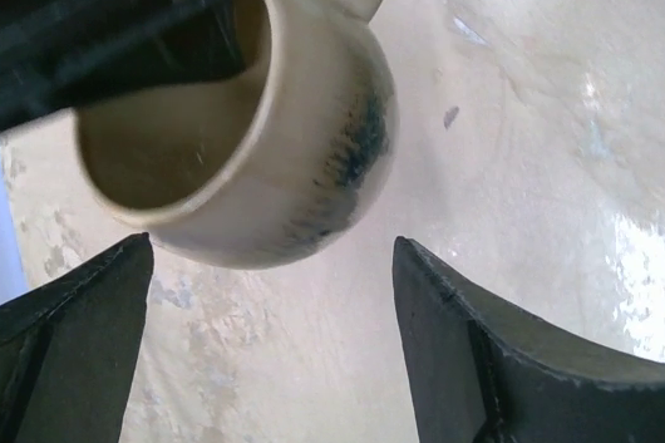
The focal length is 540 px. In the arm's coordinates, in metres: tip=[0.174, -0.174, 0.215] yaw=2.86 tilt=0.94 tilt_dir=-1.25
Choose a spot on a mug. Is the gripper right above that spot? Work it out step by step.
Mug: at (239, 163)
Going straight down, the gripper lands at: (314, 235)
Gap right in the image ≈ -0.002 m
Gap up in the image ≈ 0.025 m
Image right, in the arm's axes = (cos(yaw), sin(yaw)) = (cos(2.86), sin(2.86)) = (-0.961, 0.278)
Image up, in the arm's axes = (-sin(yaw), cos(yaw)) = (-0.278, -0.961)
Move = gap right * image right + gap up * image up = -0.002 * (-0.961, 0.278) + 0.025 * (-0.278, -0.961) = (-0.005, -0.025) m
Goal = tip + move = (0.174, -0.174) + (-0.005, -0.025) = (0.169, -0.199) m
Length of the move = sqrt((-0.005)^2 + (-0.025)^2) = 0.025 m
Lined up (within 0.02 m)? 0.025 >= 0.02, so no
